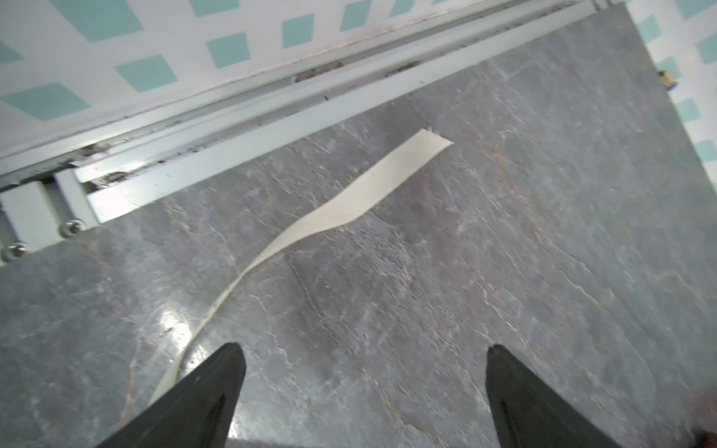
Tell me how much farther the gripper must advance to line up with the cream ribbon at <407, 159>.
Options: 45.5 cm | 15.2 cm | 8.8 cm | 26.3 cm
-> 15.2 cm
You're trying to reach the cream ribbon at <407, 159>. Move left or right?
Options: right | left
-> right
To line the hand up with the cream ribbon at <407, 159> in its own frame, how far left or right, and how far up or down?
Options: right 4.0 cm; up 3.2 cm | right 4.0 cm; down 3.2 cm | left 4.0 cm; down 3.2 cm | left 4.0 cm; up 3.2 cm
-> right 4.0 cm; up 3.2 cm
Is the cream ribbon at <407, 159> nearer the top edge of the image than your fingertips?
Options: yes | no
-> yes
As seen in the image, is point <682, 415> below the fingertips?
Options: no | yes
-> yes
